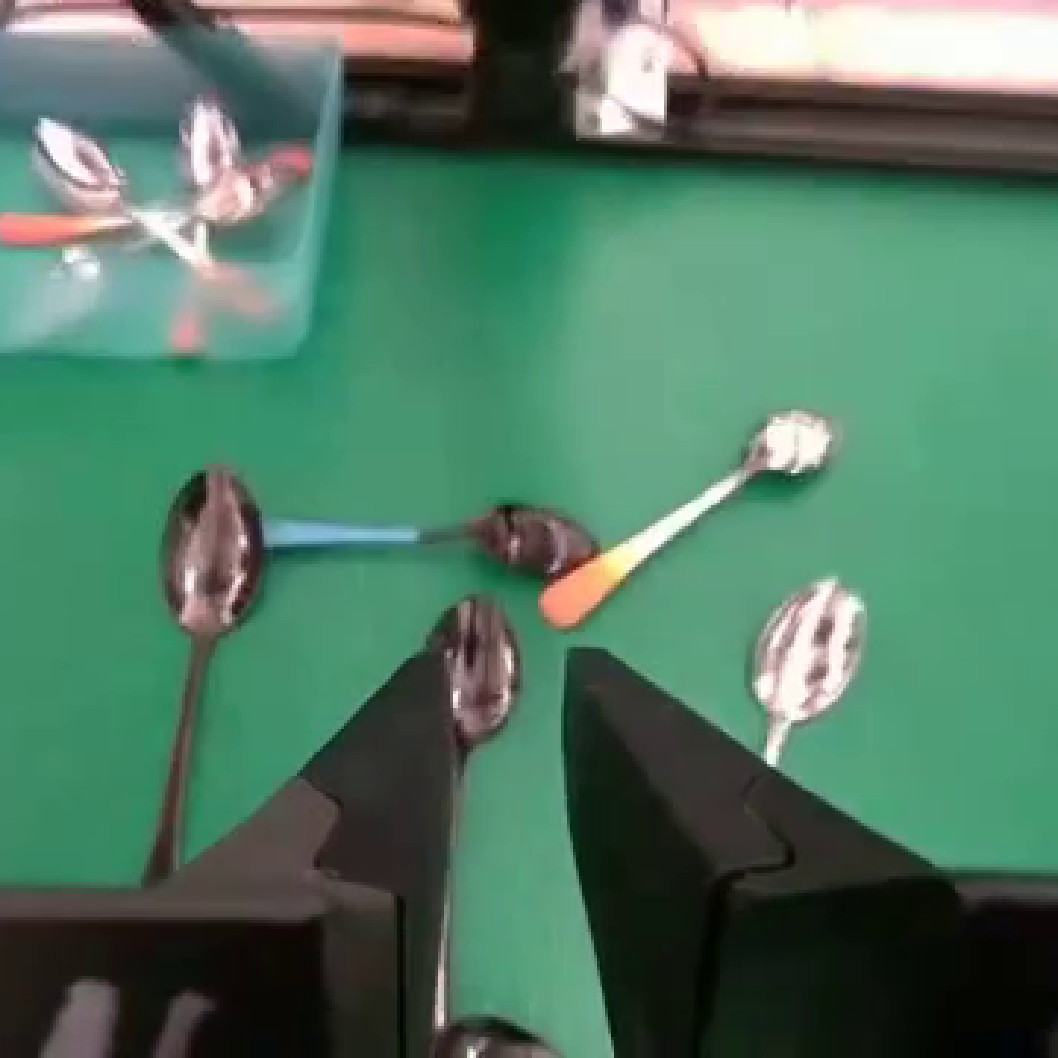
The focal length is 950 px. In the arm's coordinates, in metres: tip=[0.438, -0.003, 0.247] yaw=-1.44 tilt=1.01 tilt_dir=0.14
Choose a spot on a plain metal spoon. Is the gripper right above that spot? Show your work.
Plain metal spoon: at (812, 642)
Spot straight below the gripper: (451, 1050)
Gap right in the picture ≈ 0.140 m
Gap up in the picture ≈ 0.132 m
Picture right, in the arm's axes = (cos(yaw), sin(yaw)) = (cos(-1.44), sin(-1.44)) = (0.130, -0.991)
Picture up, in the arm's axes = (-sin(yaw), cos(yaw)) = (0.991, 0.130)
Move = gap right × picture right + gap up × picture up = 0.140 × (0.130, -0.991) + 0.132 × (0.991, 0.130) = (0.149, -0.122) m
New position = tip + move = (0.438, -0.003) + (0.149, -0.122) = (0.587, -0.125) m
Length of the move = √(0.149² + (-0.122)²) = 0.193 m
Lined up (within 0.02 m)? 0.193 ≥ 0.02, so no
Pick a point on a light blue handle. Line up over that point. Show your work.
Light blue handle: at (289, 533)
Spot straight below the gripper: (451, 1050)
Gap right in the picture ≈ -0.063 m
Gap up in the picture ≈ 0.193 m
Picture right, in the arm's axes = (cos(yaw), sin(yaw)) = (cos(-1.44), sin(-1.44)) = (0.130, -0.991)
Picture up, in the arm's axes = (-sin(yaw), cos(yaw)) = (0.991, 0.130)
Move = gap right × picture right + gap up × picture up = -0.063 × (0.130, -0.991) + 0.193 × (0.991, 0.130) = (0.183, 0.088) m
New position = tip + move = (0.438, -0.003) + (0.183, 0.088) = (0.621, 0.085) m
Length of the move = √(0.183² + 0.088²) = 0.203 m
Lined up before moving (within 0.02 m)? 0.203 ≥ 0.02, so no
